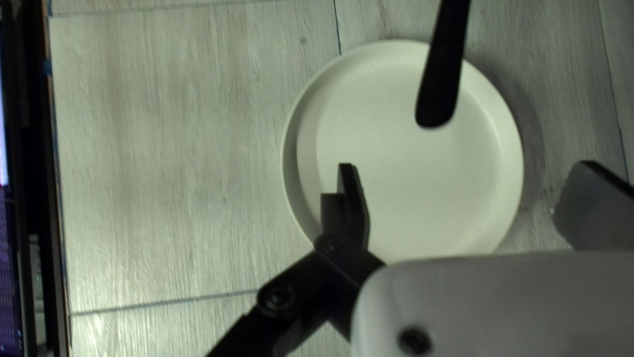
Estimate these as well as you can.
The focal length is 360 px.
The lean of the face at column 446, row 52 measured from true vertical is 51 deg.
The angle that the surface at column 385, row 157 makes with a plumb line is 89 deg.
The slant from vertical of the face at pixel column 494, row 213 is 64 deg.
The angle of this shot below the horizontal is 85 deg.
